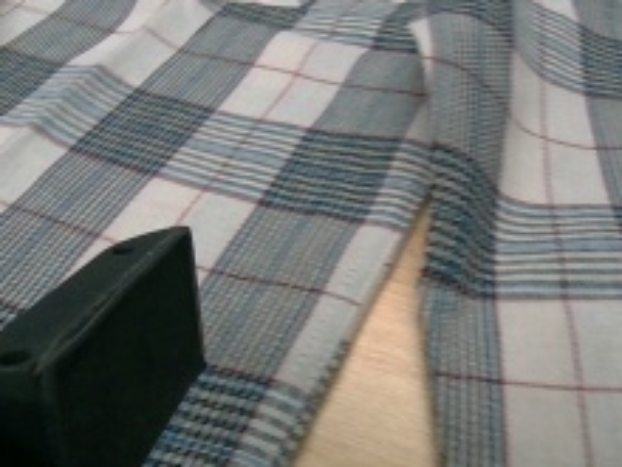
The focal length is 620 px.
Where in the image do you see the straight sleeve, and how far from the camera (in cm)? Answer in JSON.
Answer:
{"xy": [609, 222], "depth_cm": 17.6}

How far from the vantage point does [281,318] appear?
0.168m

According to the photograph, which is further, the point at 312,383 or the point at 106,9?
the point at 106,9

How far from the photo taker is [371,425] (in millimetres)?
150

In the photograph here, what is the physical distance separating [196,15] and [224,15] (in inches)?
0.46

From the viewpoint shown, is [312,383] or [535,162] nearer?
[312,383]

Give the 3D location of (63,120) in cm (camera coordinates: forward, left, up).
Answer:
(23.1, 8.5, 4.0)

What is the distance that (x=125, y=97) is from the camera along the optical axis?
0.241m

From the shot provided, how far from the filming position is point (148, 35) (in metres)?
0.258

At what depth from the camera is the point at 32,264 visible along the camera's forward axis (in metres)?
0.194

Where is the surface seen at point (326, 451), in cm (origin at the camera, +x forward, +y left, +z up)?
(14.7, -0.4, -5.1)

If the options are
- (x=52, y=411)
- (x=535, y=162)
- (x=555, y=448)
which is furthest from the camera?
(x=535, y=162)

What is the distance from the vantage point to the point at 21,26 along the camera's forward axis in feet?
0.927

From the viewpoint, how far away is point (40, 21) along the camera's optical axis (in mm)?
284

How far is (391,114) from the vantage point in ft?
0.702

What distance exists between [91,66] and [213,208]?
0.289 ft

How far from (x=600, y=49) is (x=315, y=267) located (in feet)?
0.513

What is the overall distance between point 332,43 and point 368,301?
123 mm
